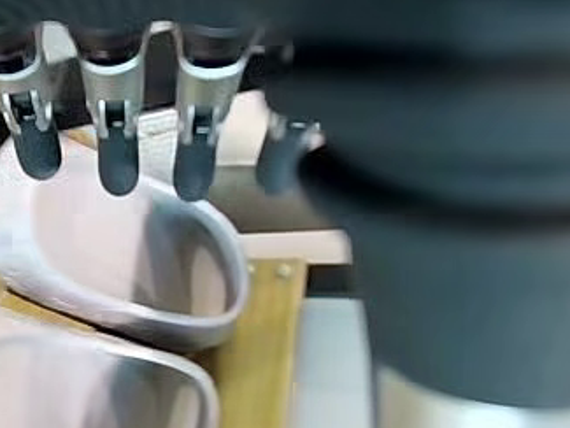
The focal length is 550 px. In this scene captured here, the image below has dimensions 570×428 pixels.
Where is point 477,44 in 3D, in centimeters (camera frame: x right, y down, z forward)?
(1.5, -1.3, 4.8)

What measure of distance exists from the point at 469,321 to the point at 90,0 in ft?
0.195

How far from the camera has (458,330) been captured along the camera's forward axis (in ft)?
0.214

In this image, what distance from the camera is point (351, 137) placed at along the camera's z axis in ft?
0.193

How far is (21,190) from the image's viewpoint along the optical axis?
204 millimetres

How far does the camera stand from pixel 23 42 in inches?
4.49

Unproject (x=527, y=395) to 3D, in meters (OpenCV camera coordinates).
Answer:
(0.029, 0.022, 0.070)

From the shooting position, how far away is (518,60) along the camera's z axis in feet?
0.157

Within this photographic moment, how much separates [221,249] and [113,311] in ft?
0.259

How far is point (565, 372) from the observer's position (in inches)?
2.64

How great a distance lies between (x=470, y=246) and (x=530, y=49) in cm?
1.9

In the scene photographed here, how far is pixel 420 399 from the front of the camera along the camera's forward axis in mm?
76

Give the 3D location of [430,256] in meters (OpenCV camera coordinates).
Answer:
(0.015, 0.005, 0.060)

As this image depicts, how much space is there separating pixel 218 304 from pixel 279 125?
0.192m

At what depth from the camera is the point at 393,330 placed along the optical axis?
7.0cm

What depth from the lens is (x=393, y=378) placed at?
0.076m
